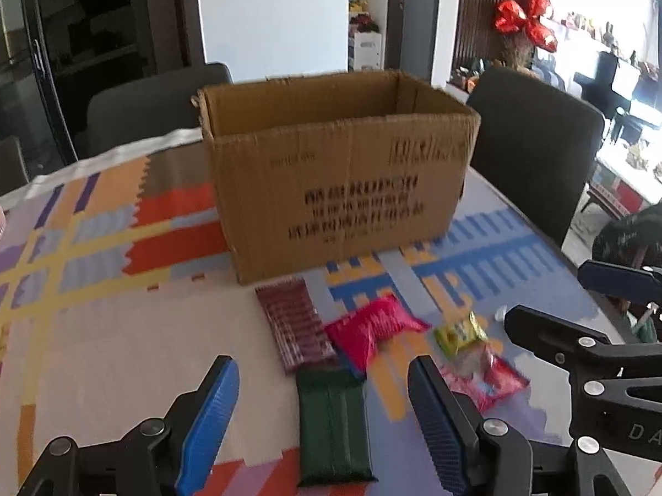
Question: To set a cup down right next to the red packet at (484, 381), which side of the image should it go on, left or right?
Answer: Right

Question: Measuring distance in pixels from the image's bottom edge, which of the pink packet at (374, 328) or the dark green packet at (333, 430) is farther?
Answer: The pink packet

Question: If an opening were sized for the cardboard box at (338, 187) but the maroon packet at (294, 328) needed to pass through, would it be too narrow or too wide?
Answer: Too wide

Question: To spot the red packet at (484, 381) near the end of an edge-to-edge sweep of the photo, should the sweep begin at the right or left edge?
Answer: Left

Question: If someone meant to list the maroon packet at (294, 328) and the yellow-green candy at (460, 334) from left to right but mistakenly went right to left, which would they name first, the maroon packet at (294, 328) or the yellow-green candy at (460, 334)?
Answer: The yellow-green candy

